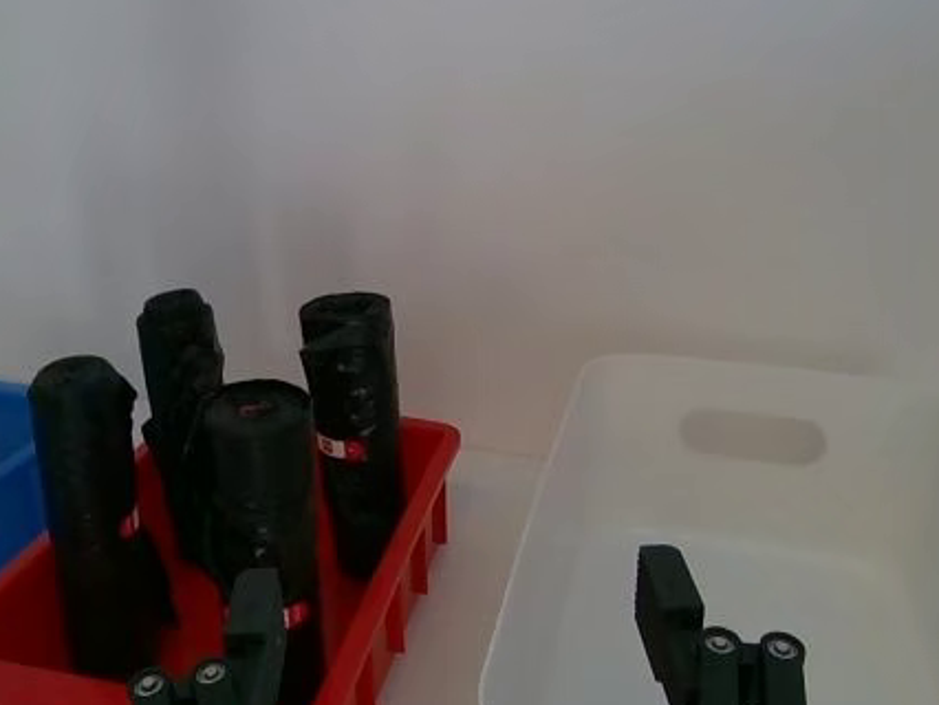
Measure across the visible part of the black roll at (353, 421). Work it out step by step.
True size ≈ 15.8 cm
Opposite edges: (344, 293), (365, 577)
Apparent size = √((365 − 344)² + (577 − 293)²) = 285 px
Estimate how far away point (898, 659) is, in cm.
41.8
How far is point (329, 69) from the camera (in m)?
0.553
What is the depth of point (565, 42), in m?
0.506
